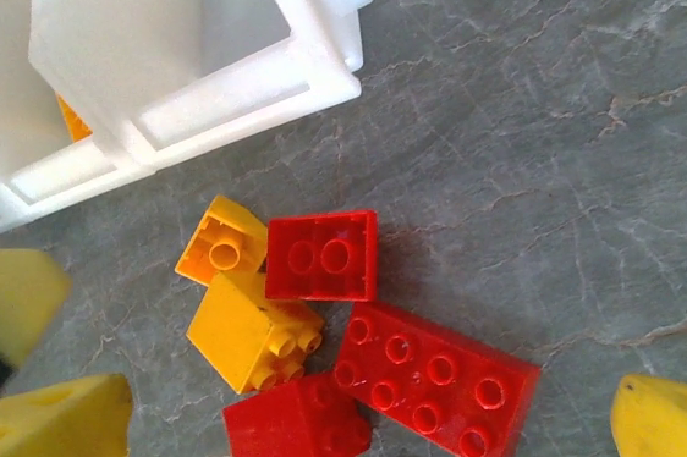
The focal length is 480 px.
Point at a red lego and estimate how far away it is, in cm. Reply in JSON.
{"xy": [291, 433], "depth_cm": 16.3}
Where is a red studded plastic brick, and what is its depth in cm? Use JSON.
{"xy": [322, 258], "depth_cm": 17.7}
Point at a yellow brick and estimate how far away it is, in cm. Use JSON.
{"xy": [257, 339], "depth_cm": 17.6}
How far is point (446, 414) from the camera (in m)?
0.147
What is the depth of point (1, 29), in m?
0.290
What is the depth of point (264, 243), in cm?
21.0
